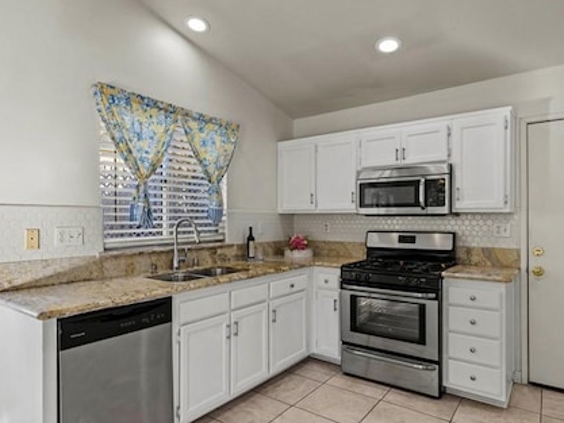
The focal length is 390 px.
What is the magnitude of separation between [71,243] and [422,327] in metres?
2.49

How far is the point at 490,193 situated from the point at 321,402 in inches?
79.2

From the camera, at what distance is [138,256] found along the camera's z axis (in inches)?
109

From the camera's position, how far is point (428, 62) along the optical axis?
3189 millimetres

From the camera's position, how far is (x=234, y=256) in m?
3.59

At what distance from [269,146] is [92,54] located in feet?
6.32

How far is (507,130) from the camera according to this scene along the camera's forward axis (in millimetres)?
2985

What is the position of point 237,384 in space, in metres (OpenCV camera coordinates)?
(-0.31, 1.20, 2.64)

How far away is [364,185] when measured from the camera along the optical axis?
3578mm

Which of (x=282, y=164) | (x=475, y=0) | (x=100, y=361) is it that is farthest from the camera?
(x=282, y=164)

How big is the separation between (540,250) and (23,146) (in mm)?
3662

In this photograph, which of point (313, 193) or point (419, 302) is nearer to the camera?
point (419, 302)

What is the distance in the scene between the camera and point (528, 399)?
2.89m

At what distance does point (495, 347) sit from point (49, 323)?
2.73 metres

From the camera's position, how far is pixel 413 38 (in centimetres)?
290

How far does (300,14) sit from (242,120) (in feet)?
3.91

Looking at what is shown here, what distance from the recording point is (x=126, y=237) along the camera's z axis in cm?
279

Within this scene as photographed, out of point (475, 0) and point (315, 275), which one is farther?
point (315, 275)

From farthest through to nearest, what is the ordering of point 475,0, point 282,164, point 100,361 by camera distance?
point 282,164
point 475,0
point 100,361

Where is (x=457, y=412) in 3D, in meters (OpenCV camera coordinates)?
(1.19, 1.37, 2.66)

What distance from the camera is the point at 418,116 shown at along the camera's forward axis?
3.69 metres

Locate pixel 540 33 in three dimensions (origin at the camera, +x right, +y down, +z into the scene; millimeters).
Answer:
(1716, -1186, 2726)

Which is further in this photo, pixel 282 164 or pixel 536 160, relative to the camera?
pixel 282 164
